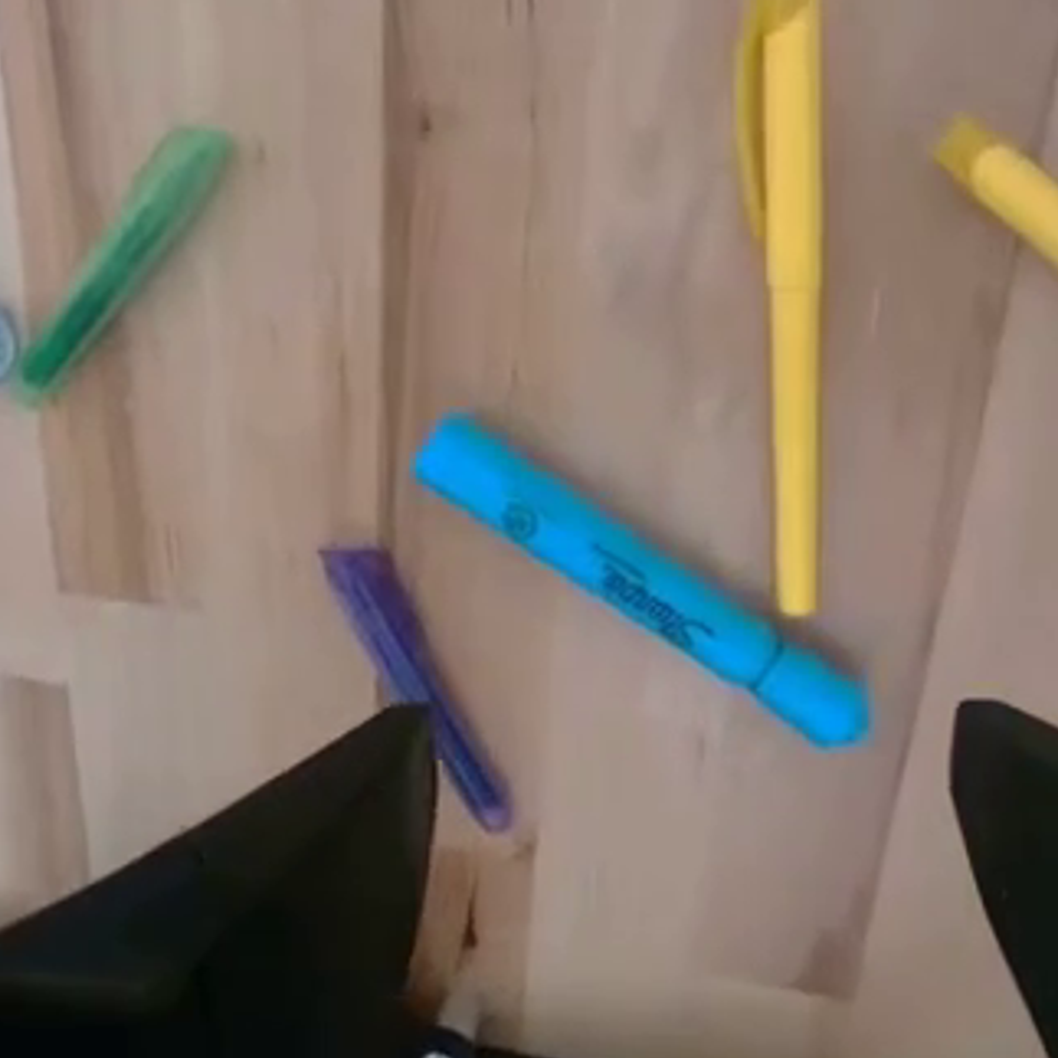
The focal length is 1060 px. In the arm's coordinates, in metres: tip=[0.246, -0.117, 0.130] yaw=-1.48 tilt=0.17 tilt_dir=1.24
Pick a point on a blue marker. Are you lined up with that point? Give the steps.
Blue marker: at (640, 587)
Spot straight below the gripper: (748, 486)
Offset right in the image ≈ -0.023 m
Offset up in the image ≈ -0.021 m
Image right, in the arm's axes = (cos(yaw), sin(yaw)) = (cos(-1.48), sin(-1.48)) = (0.091, -0.996)
Image up, in the arm's axes = (-sin(yaw), cos(yaw)) = (0.996, 0.091)
Move = offset right × image right + offset up × image up = -0.023 × (0.091, -0.996) + (-0.021) × (0.996, 0.091) = (-0.023, 0.021) m
New position = tip + move = (0.246, -0.117) + (-0.023, 0.021) = (0.223, -0.096) m
Length of the move = √((-0.023)² + 0.021²) = 0.031 m
Lined up (within 0.02 m)? 0.031 ≥ 0.02, so no
